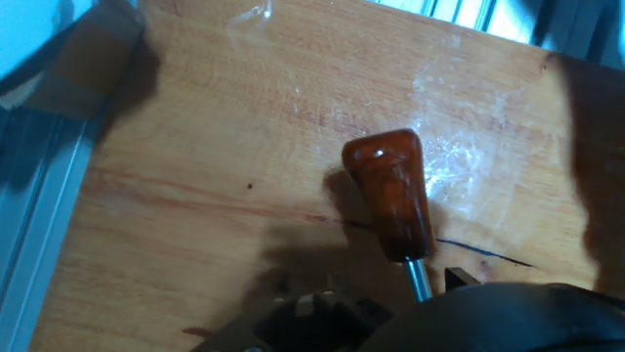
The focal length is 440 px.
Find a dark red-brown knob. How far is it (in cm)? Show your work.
Location: (383, 157)
Opposite edges: (377, 135), (404, 261)
Apparent size = √((404 − 377)² + (261 − 135)²) = 129 px
Physical size ≈ 6.7 cm
Depth = focal length × physical size / apparent size = 440 × 6.7 / 129 = 22.9 cm
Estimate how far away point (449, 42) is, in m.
0.358
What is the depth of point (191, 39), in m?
0.376
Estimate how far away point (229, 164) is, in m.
0.369
